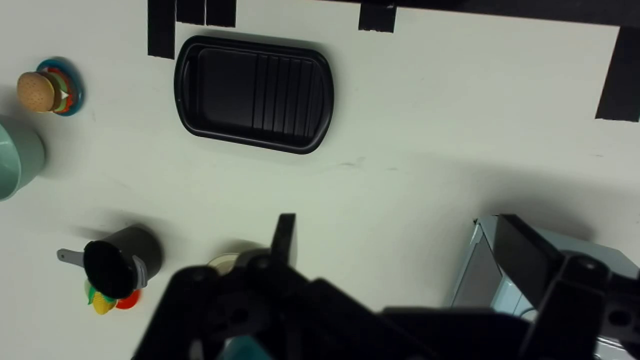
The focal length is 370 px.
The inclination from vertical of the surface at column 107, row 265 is 89 deg.
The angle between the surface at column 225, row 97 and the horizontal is 1 deg.
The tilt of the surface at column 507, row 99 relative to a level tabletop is 0 deg.
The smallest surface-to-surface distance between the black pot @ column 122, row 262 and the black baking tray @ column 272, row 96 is 22.4 cm.
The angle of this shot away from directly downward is 22 deg.
